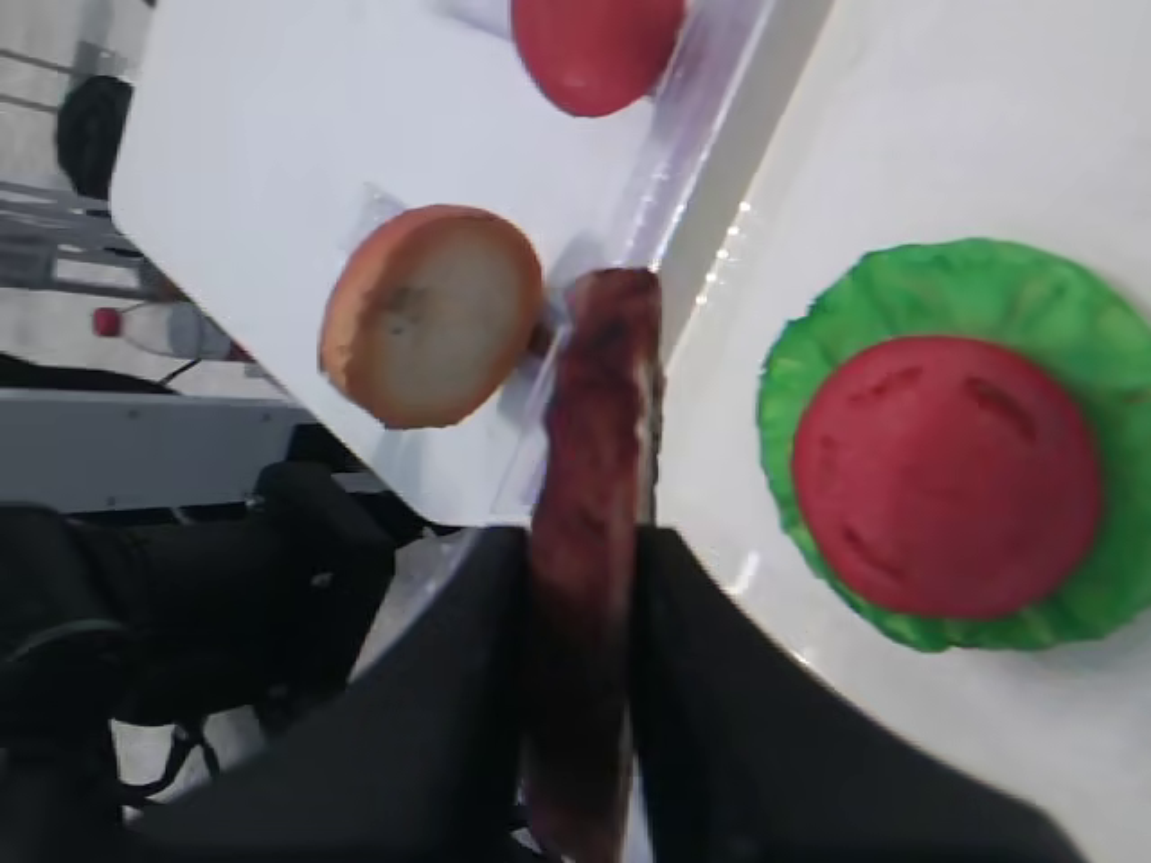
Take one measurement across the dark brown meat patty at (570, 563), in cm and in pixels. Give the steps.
Actual span ~ 1.3 cm
Opposite edges: (529, 560), (635, 568)
Span in the image = sqrt((635 - 529)**2 + (568 - 560)**2) = 106 px
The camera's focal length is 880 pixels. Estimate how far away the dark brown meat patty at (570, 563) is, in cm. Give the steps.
Distance from the camera = focal length * actual span / span in the image = 880 * 1.3 / 106 = 10.8 cm
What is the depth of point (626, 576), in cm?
10.2
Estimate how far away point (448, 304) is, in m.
0.335
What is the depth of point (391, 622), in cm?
47.9
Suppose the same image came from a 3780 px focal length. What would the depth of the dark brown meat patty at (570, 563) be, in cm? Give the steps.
Distance from the camera = focal length * actual span / span in the image = 3780 * 1.3 / 106 = 46.4 cm
